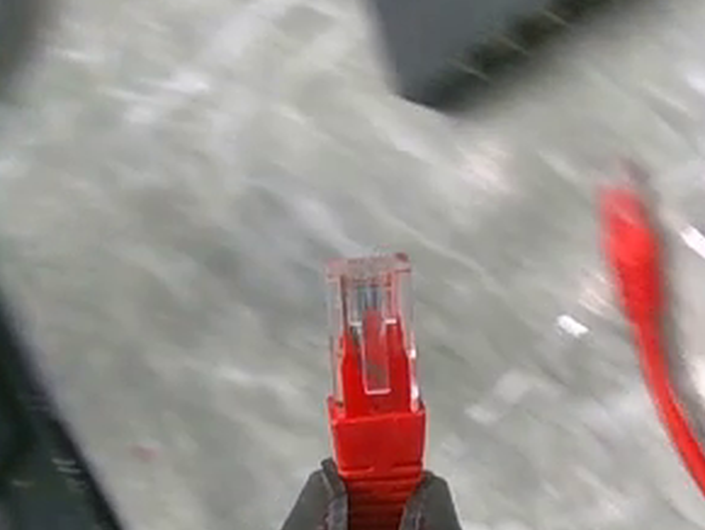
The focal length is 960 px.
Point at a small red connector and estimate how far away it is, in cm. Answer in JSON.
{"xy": [378, 414], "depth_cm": 13.4}
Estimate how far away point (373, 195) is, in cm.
32.1
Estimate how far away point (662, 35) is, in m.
0.260
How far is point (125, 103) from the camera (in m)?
0.396
